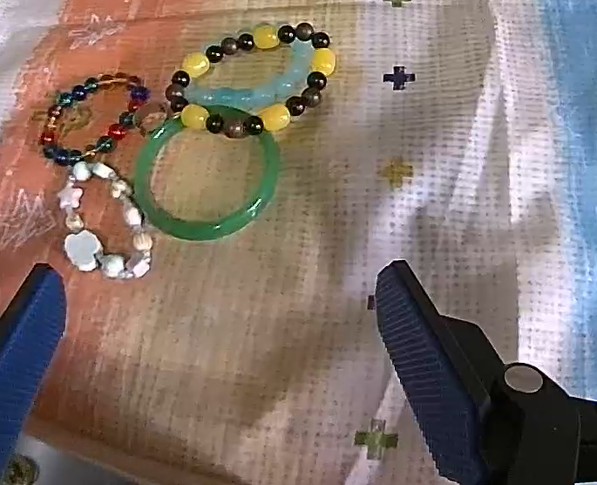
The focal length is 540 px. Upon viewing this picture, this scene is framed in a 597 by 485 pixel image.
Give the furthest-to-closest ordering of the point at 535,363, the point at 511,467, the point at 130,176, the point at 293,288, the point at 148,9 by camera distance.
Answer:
1. the point at 148,9
2. the point at 130,176
3. the point at 293,288
4. the point at 535,363
5. the point at 511,467

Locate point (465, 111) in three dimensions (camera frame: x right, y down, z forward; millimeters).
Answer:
(83, -61, 248)

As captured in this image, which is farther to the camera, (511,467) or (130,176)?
(130,176)

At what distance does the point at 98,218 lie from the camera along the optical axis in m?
0.257

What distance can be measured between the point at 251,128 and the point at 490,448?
209 mm

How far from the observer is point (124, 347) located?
0.229 m

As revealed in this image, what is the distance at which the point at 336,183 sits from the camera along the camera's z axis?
0.247 metres

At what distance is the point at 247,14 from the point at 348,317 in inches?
7.37

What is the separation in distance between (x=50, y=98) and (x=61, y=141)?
3.8 cm

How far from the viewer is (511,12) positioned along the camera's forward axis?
265 mm

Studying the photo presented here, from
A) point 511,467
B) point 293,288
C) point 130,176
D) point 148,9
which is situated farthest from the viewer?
point 148,9

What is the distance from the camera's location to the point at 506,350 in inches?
7.97

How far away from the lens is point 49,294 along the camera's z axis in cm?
10.1

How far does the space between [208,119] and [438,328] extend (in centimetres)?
18.8

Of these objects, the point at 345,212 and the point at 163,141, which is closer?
the point at 345,212

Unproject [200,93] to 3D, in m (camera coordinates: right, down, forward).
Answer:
(-0.051, -0.078, 0.272)

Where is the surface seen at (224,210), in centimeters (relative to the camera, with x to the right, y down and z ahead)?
(-3.5, -1.5, 25.1)

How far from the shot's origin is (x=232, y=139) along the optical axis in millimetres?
265

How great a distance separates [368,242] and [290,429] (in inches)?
3.40

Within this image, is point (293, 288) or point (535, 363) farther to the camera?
point (293, 288)

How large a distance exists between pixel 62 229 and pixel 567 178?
0.823ft

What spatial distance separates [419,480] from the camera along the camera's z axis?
187 millimetres

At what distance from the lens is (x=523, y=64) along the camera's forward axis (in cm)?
25.2
